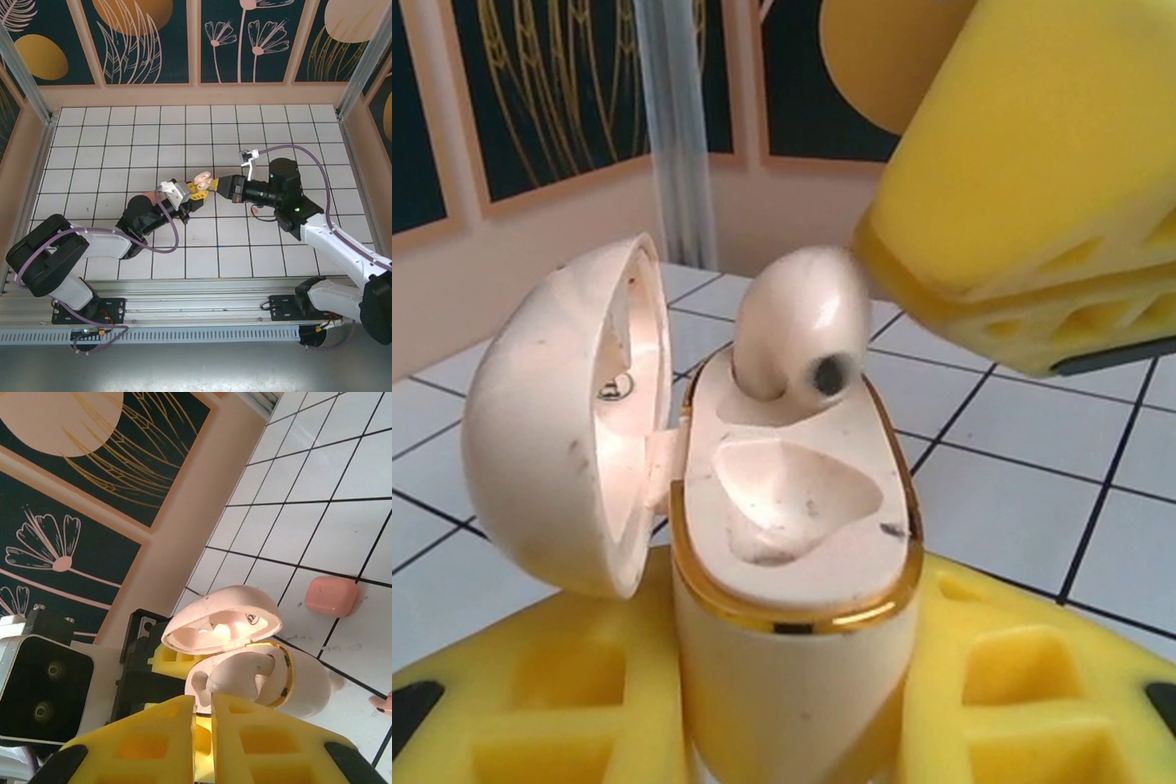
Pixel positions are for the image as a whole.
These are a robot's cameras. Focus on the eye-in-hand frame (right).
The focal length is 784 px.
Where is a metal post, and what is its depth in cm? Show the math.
Position in the image: (664, 34)
Opposite edges: (639, 55), (697, 50)
Size in the image = √((697 - 639)² + (55 - 50)²) = 58 px
True size ≈ 5.8 cm
Depth = focal length · true size / size in the image = 784 · 5.8 / 58 = 78.4 cm
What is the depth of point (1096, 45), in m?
0.07
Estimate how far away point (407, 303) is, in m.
0.61
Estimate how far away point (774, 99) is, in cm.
76.3
